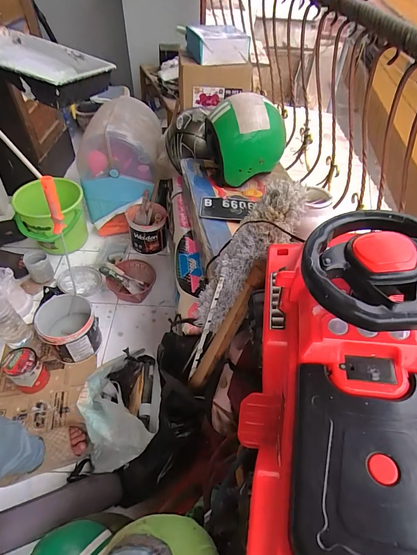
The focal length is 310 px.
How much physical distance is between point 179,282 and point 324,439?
0.692 m

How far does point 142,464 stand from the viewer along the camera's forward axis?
82.2 cm

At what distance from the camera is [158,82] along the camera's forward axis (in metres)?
2.030

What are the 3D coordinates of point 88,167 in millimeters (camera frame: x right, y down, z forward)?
(-583, -534, 1523)

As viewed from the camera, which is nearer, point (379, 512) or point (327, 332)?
point (379, 512)

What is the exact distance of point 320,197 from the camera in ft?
2.626

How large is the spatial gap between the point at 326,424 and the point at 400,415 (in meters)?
0.087

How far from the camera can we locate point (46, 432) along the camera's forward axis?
37.40 inches

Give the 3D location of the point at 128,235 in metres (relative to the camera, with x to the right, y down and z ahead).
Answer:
(-0.395, -0.207, 1.558)

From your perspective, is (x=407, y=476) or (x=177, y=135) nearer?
(x=407, y=476)

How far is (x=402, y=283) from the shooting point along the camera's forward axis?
35.7 centimetres

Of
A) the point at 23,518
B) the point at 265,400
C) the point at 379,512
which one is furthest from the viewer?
the point at 23,518

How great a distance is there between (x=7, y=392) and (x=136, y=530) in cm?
82.8

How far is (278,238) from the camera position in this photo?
688 mm

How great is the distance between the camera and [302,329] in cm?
46.9

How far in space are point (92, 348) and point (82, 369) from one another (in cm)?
8.9

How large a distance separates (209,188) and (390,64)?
0.624m

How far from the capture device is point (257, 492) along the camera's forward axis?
1.328 feet

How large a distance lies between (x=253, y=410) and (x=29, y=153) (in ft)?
5.448

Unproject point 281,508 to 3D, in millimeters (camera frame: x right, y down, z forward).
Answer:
(89, 279, 380)

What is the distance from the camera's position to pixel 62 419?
3.310 feet

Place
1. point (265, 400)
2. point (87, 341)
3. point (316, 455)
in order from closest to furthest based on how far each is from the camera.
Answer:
point (316, 455), point (265, 400), point (87, 341)
